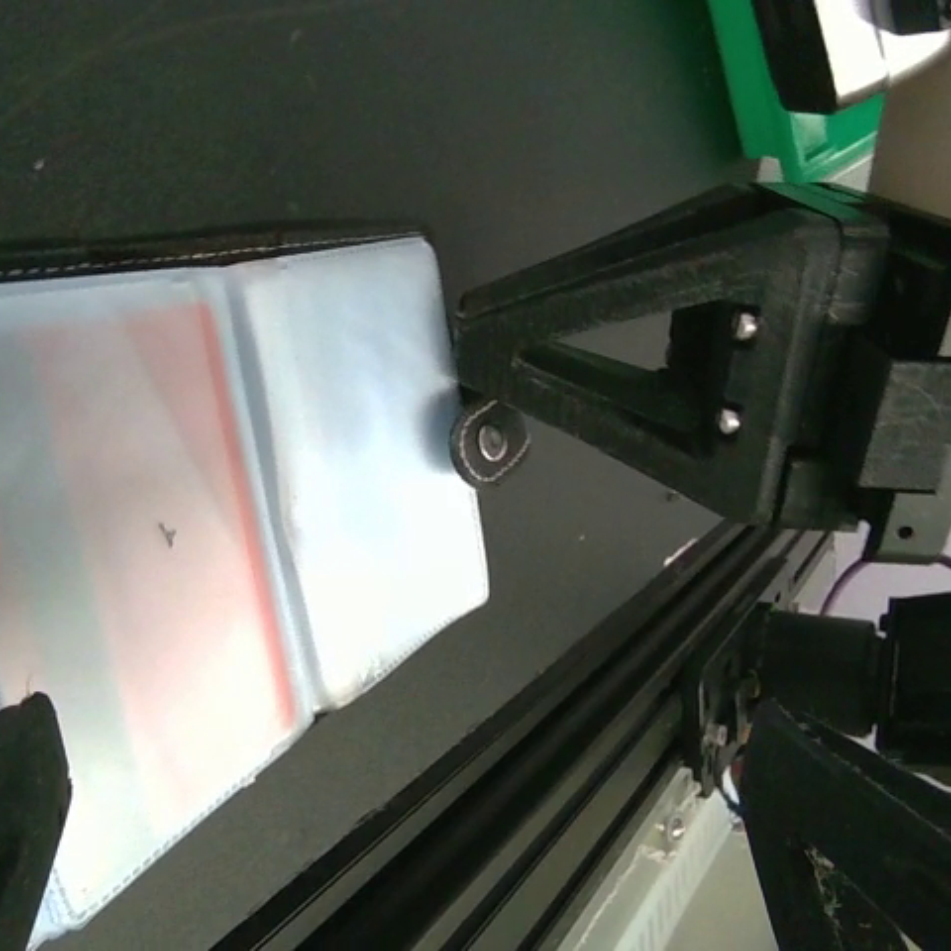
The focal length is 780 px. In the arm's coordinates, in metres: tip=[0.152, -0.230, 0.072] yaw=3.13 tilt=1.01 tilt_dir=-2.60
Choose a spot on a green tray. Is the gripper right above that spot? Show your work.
Green tray: at (815, 147)
Where the gripper would land: (154, 686)
Error right in the image: about 0.368 m
Error up in the image: about 0.210 m
Image right, in the arm's axes = (cos(yaw), sin(yaw)) = (cos(3.13), sin(3.13)) = (-1.000, 0.012)
Image up, in the arm's axes = (-sin(yaw), cos(yaw)) = (-0.012, -1.000)
Move = error right * image right + error up * image up = 0.368 * (-1.000, 0.012) + 0.210 * (-0.012, -1.000) = (-0.371, -0.206) m
Target = tip + move = (0.152, -0.230) + (-0.371, -0.206) = (-0.219, -0.436) m
Length of the move = sqrt((-0.371)^2 + (-0.206)^2) = 0.424 m
Lined up (within 0.02 m)? 0.424 >= 0.02, so no
